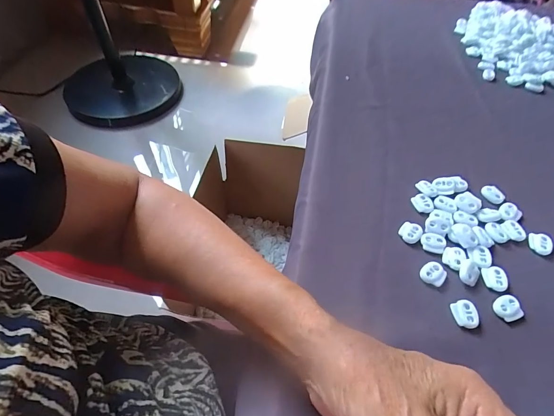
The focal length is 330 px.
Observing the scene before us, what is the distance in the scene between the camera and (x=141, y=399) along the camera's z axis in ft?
0.722

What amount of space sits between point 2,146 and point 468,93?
1.748ft

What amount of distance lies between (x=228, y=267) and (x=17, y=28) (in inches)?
56.00

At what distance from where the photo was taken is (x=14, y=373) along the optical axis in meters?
0.146

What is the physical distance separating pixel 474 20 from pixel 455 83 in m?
0.198

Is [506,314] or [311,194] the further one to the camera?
[311,194]

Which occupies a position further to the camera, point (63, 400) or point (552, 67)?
point (552, 67)

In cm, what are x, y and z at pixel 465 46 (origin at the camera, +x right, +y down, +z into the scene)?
(31.2, -26.7, 55.6)

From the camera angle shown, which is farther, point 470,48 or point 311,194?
point 470,48

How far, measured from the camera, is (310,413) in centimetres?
22.0

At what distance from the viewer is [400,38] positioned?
56.4 cm

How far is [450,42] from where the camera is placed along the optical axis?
562 millimetres

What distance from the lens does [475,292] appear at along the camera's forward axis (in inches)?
11.15

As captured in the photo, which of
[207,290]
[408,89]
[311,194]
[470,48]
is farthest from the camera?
[470,48]

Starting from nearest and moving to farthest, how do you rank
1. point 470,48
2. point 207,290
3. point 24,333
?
point 24,333, point 207,290, point 470,48

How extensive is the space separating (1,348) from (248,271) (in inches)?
5.35

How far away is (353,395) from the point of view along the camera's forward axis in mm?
166

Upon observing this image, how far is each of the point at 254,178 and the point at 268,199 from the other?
0.074m

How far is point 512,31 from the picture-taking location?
21.58 inches

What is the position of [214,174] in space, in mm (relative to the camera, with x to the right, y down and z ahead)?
(-149, -80, 793)

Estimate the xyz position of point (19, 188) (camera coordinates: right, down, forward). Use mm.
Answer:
(-146, -11, 188)

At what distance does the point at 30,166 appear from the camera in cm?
19.5

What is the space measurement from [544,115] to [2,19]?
5.028 ft
